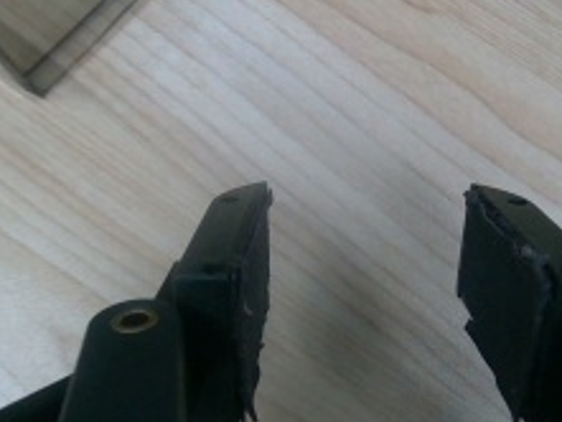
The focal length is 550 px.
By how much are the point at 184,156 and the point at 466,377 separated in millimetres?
87

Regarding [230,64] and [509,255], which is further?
[230,64]

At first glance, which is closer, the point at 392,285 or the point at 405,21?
the point at 392,285

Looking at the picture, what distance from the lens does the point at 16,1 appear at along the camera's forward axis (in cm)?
15.4

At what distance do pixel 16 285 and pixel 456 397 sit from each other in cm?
10.5

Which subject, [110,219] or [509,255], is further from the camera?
[110,219]

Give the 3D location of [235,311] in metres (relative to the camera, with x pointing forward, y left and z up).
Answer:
(0.076, 0.006, -0.014)

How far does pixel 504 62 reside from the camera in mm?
153

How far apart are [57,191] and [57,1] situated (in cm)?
5.6

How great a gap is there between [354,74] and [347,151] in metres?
0.023

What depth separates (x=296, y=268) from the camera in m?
0.134

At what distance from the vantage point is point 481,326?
9.0 centimetres

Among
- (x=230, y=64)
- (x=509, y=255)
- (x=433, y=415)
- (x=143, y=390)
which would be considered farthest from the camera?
(x=230, y=64)

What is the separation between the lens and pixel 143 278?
132 mm

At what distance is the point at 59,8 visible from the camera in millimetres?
153

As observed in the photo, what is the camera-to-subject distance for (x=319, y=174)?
0.141 metres

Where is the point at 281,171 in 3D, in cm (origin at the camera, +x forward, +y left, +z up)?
(14.1, 0.0, 1.0)

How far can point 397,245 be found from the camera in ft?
0.447

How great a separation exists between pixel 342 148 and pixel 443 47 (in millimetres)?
44

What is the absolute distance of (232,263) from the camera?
7.8 centimetres

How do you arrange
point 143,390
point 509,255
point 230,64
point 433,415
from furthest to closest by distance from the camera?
point 230,64 → point 433,415 → point 509,255 → point 143,390

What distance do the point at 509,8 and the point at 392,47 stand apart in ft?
0.128

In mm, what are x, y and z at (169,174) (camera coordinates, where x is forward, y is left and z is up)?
(140, 28, 9)
